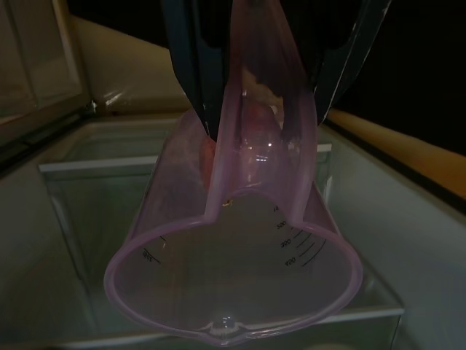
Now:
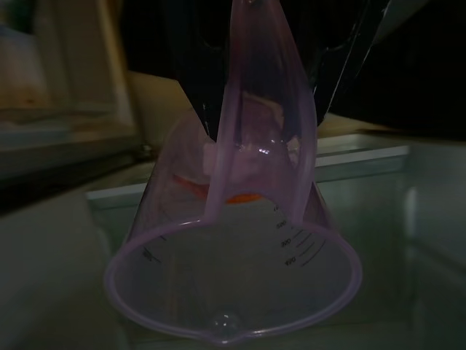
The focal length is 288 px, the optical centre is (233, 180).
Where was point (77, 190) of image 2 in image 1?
[29, 163]
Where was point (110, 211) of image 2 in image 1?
[65, 182]
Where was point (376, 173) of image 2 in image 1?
hidden
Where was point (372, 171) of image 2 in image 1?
hidden
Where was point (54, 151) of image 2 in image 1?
[3, 125]
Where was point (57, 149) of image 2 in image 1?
[5, 124]
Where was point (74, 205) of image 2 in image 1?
[28, 178]
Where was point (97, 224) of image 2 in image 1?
[51, 194]
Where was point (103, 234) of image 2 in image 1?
[57, 203]
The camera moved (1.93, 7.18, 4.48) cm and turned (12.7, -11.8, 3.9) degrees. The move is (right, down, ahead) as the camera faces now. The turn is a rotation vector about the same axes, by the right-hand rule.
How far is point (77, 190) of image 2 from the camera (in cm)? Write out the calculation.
In image 1: (29, 163)
Lens distortion: small
Corrected for the turn = (29, 163) rotated by (-12.7, 11.8, -3.9) degrees = (107, 237)
Disparity in y = 237 − 190 = 47 px
Pixels from centre = 237 − 180 = 57 px
Depth = (focal length × move down − pixels from centre × move ahead) ÷ disparity = (288 × 7.18 − 57 × 4.48) ÷ 47 = (2067.84 − 255.36) ÷ 47 = 1812.48 ÷ 47 = 38.6 cm
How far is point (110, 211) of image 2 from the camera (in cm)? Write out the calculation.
In image 1: (65, 182)
Lens distortion: small
Corrected for the turn = (65, 182) rotated by (-12.7, 11.8, -3.9) degrees = (136, 253)
Disparity in y = 253 − 211 = 42 px
Pixels from centre = 253 − 180 = 73 px
Depth = (focal length × move down − pixels from centre × move ahead) ÷ disparity = (288 × 7.18 − 73 × 4.48) ÷ 42 = (2067.84 − 327.04) ÷ 42 = 1740.8 ÷ 42 = 41.4 cm
